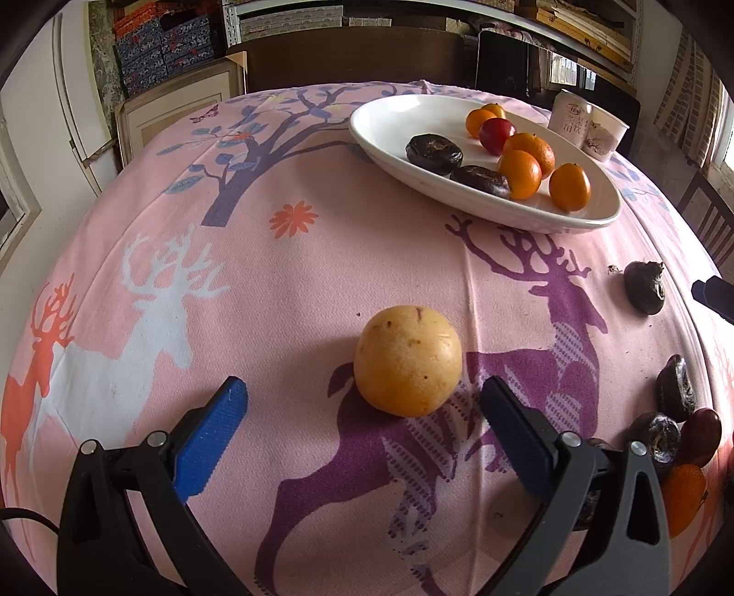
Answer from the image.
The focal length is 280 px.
1. Turn the image a quarter turn counterclockwise. Which of the dark purple-brown fruit near x=434, y=154 or the round yellow fruit near x=408, y=348 would then be further left?
the dark purple-brown fruit
2. If pixel size alone were used to judge real size, would that method overestimate or underestimate the dark purple-brown fruit near x=434, y=154 relative to the round yellow fruit near x=408, y=348?
underestimate
3. Using a depth slice that isolates whichever of the dark purple-brown fruit near x=434, y=154 and the round yellow fruit near x=408, y=348 is nearer, would the slice exclude the round yellow fruit near x=408, y=348?
no
